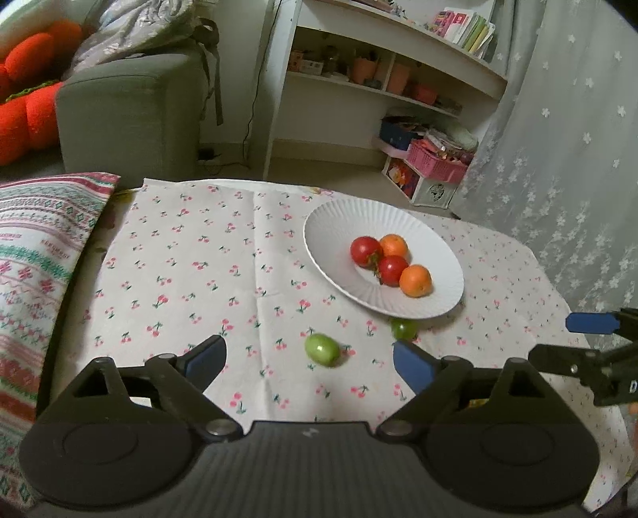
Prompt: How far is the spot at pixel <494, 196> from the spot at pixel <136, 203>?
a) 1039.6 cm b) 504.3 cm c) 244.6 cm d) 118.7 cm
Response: d

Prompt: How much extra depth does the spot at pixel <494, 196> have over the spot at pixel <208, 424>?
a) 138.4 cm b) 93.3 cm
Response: b

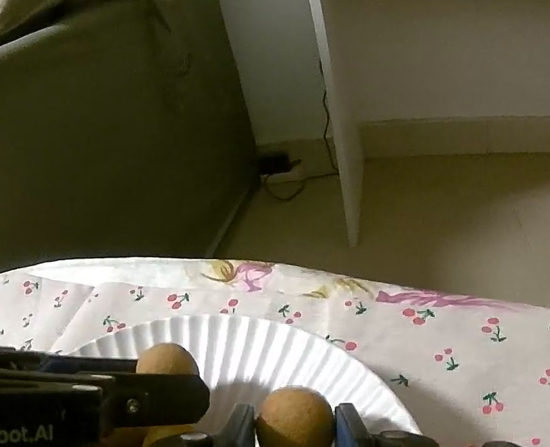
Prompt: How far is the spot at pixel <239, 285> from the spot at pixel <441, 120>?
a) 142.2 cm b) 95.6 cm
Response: b

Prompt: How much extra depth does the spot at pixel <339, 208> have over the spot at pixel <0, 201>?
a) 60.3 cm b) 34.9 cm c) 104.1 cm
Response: a

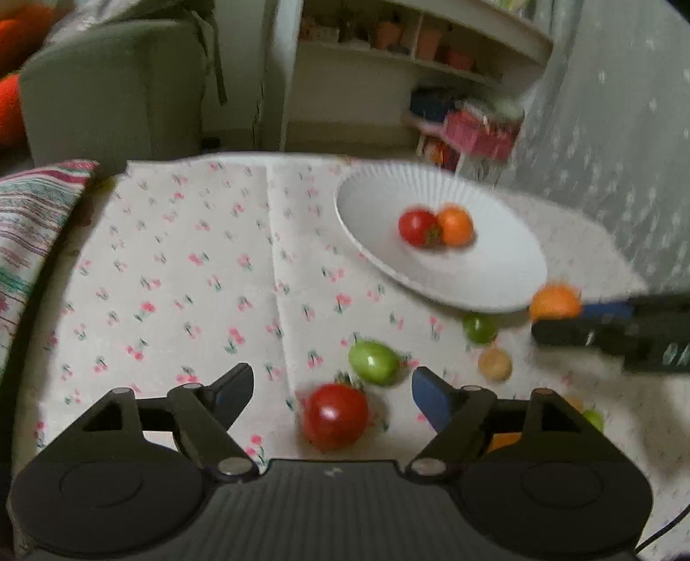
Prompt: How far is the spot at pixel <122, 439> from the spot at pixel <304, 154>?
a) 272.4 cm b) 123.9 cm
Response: b

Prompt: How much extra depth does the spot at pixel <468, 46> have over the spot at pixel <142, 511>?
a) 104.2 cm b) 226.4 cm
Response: a

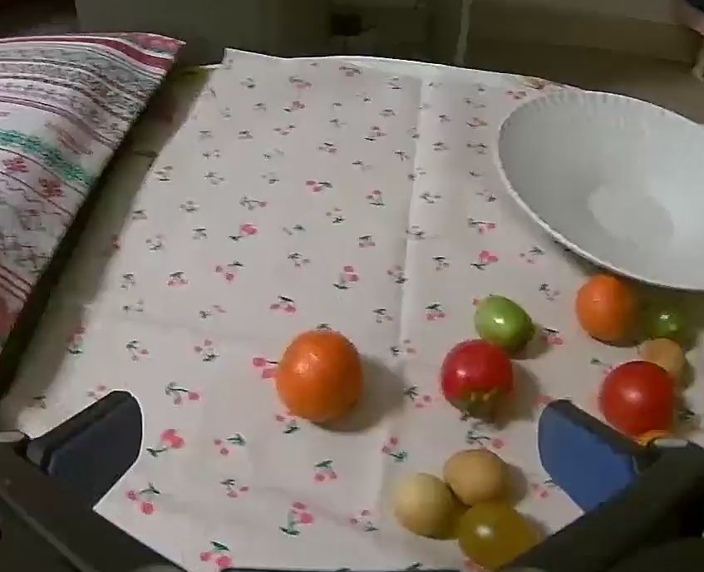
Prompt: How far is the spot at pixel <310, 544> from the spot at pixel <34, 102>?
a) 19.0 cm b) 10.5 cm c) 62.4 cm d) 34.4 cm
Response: d

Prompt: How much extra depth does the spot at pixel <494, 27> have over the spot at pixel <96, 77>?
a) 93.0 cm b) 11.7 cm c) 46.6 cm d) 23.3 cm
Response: a

